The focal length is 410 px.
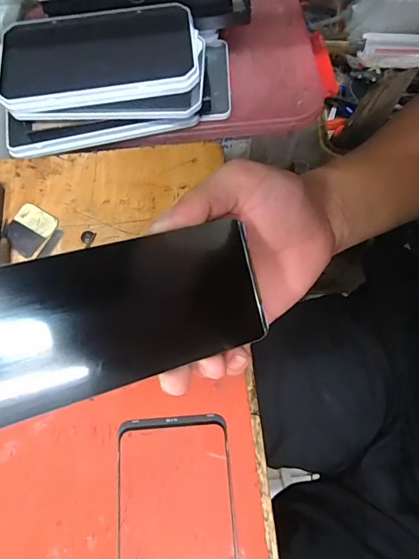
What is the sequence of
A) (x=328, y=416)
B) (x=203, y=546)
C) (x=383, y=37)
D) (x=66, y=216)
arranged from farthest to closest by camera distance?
(x=383, y=37) > (x=328, y=416) > (x=66, y=216) > (x=203, y=546)

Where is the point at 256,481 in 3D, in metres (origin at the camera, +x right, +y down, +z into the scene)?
(0.030, 0.128, 0.267)

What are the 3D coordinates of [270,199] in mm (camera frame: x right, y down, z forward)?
(36, -47, 241)

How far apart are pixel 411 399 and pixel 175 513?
0.808 feet

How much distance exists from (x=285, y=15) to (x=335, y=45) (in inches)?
4.72

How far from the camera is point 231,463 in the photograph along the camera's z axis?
268mm

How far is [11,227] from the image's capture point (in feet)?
1.100

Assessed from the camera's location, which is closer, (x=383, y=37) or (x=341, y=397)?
(x=341, y=397)

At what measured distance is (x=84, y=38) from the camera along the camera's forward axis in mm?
376

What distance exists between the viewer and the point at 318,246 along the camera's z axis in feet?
0.872

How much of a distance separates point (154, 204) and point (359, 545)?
0.346 meters

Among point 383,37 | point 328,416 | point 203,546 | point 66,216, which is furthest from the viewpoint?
point 383,37

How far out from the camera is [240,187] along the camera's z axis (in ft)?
0.770

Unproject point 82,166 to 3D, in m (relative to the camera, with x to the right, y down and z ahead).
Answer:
(-0.111, -0.099, 0.354)

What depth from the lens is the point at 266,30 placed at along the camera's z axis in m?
0.452

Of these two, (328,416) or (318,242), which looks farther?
(328,416)

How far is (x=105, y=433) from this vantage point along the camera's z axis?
0.920 feet

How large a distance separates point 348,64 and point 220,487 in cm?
55.6

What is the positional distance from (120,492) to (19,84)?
0.335 metres

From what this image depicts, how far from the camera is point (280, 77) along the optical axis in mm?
433

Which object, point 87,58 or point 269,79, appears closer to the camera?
point 87,58

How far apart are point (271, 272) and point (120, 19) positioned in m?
0.290

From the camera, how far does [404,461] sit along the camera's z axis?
38.0 cm
